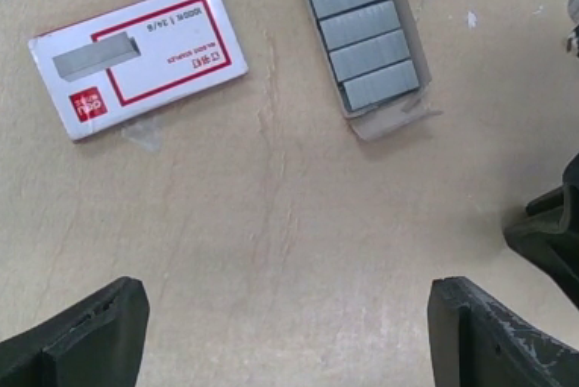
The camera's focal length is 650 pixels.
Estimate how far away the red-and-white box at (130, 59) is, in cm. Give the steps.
Actual span ≈ 6.8 cm
Edge pixels: (48, 92), (229, 20)
Span in the image = sqrt((229 - 48)^2 + (92 - 20)^2) = 195 px
Depth = focal length * actual span / span in the image = 650 * 6.8 / 195 = 22.7 cm
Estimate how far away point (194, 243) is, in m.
0.26
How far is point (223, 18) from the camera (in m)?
0.24
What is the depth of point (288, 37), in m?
0.27
